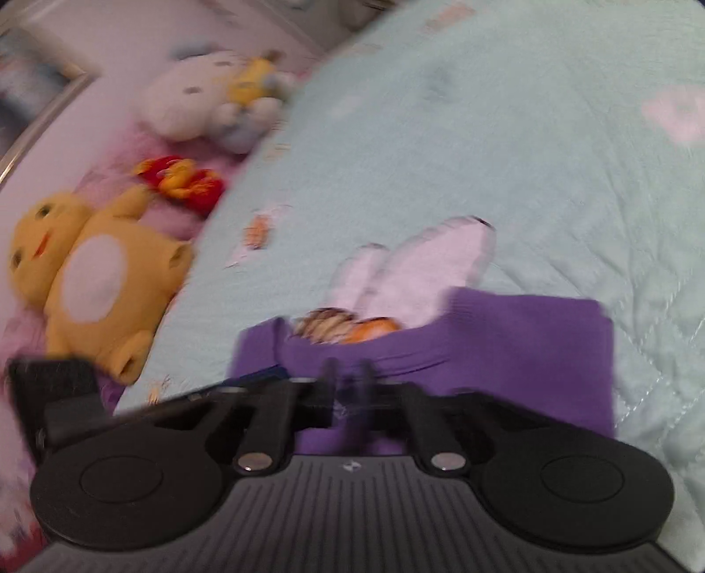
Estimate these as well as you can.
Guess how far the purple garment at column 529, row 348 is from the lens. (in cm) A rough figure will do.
11
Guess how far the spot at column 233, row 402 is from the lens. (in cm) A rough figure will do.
8
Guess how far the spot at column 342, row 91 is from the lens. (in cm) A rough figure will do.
65
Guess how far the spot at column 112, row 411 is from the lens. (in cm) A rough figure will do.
68
